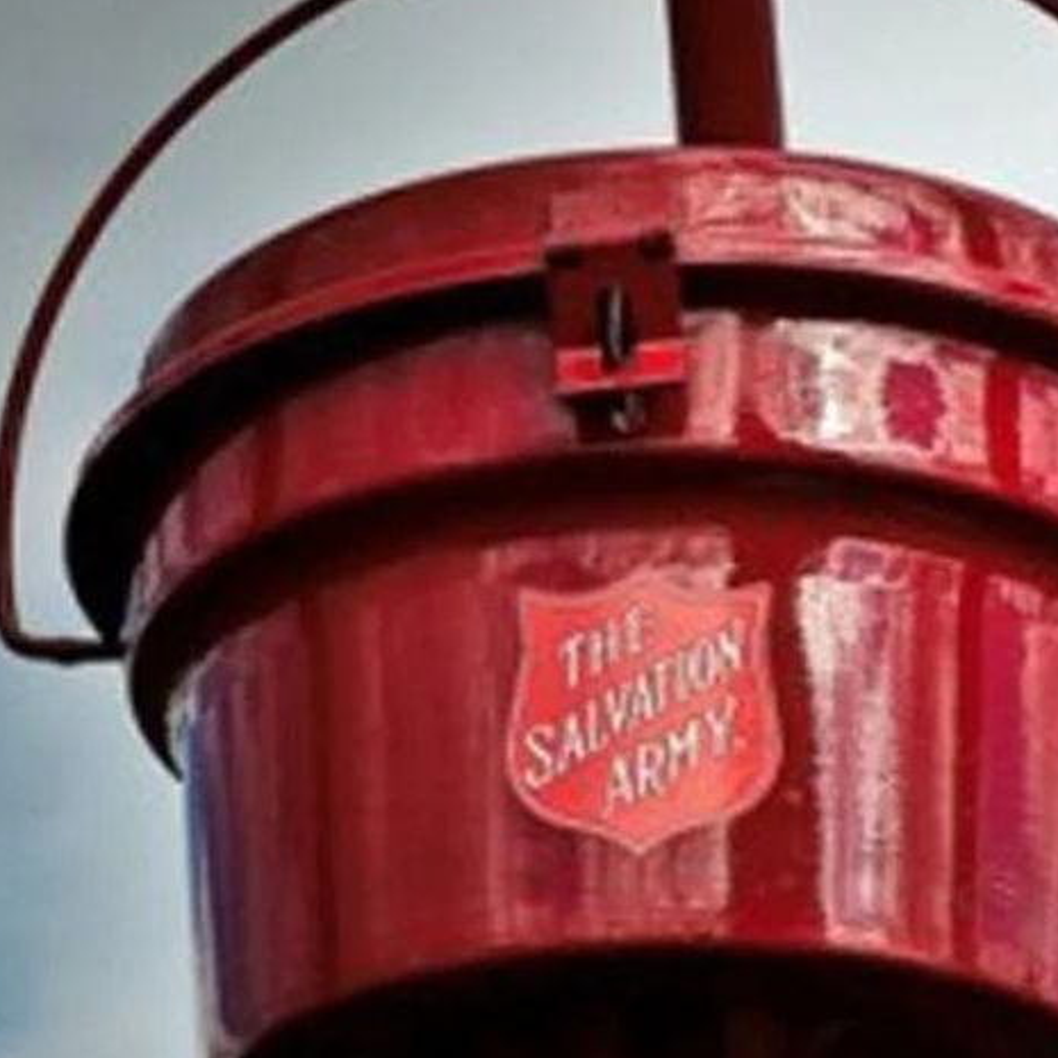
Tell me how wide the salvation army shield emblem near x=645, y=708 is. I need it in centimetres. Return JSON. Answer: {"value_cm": 5.6}
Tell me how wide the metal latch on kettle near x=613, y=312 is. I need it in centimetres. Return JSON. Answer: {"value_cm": 2.6}
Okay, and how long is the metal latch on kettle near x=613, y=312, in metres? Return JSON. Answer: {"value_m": 0.048}
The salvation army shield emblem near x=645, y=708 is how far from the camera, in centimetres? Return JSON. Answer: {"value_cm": 148.4}
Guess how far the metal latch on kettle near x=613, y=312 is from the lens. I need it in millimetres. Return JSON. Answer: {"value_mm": 1502}
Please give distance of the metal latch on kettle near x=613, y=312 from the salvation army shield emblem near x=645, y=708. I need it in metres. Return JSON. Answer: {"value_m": 0.082}
